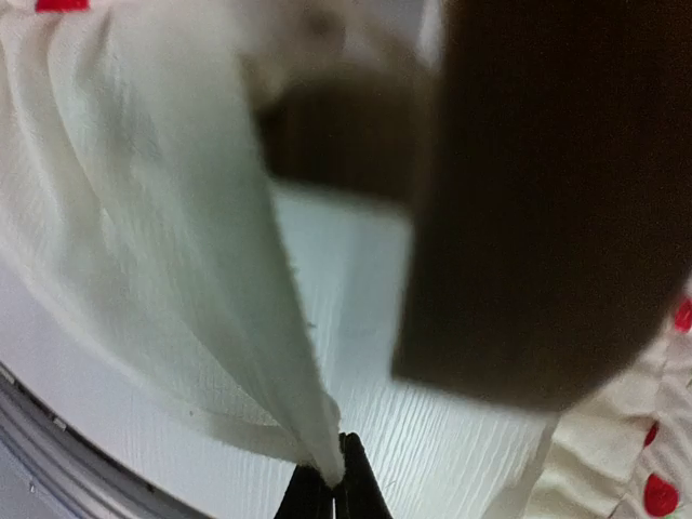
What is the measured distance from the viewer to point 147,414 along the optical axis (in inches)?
7.85

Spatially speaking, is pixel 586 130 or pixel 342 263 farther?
pixel 342 263

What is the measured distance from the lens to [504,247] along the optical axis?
5.32 inches

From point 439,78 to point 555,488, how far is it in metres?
0.181

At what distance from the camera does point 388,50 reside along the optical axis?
14.7 centimetres

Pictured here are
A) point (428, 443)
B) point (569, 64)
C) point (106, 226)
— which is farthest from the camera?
point (106, 226)

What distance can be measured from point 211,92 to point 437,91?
0.390ft

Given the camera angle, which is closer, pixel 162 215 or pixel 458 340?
pixel 458 340

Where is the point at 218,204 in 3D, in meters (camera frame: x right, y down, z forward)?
(-0.060, -0.028, 0.180)

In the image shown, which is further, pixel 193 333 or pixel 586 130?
pixel 193 333

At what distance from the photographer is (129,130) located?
0.654 feet

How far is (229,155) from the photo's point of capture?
0.585 ft

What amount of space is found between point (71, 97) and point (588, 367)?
1.179ft

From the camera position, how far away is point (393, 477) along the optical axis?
15.8 cm

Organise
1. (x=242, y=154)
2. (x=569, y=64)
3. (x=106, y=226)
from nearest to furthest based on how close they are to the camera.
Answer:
(x=569, y=64)
(x=242, y=154)
(x=106, y=226)

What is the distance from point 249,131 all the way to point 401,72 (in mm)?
79

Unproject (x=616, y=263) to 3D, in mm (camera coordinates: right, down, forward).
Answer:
(106, 1, 115)

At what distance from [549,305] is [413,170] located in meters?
0.078

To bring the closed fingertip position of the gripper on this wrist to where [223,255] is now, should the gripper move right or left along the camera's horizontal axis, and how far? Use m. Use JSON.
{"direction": "left", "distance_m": 0.057}

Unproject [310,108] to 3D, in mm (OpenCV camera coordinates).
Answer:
(-13, -70, 162)

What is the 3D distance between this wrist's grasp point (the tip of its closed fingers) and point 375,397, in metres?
0.070

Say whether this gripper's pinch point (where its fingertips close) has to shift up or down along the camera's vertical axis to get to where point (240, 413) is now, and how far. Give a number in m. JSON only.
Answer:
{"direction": "down", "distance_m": 0.031}

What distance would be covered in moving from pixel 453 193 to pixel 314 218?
0.062m

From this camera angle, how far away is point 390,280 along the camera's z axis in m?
0.157

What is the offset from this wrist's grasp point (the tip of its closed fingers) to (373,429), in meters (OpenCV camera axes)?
(0.017, 0.027, 0.067)

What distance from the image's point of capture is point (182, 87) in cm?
18.7

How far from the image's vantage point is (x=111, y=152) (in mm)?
203
